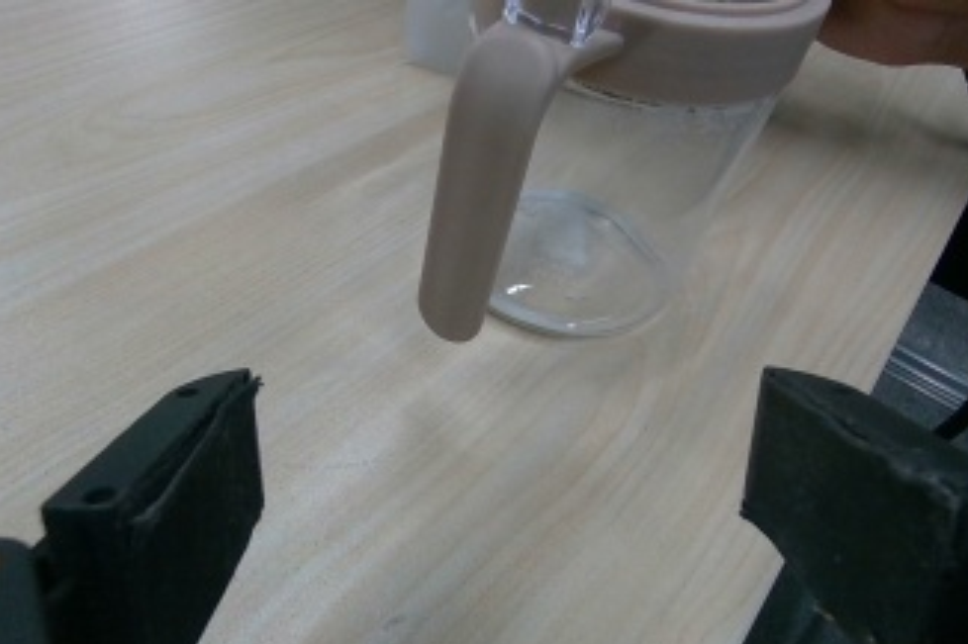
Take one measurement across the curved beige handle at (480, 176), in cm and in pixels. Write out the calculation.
Physical size ~ 6.4 cm
Endpoints: (419, 301), (548, 40)
Size in the image = sqrt((548 - 419)**2 + (301 - 40)**2) = 291 px
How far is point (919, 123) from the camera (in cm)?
31.4
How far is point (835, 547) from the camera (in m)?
0.075
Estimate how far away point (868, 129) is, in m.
0.303
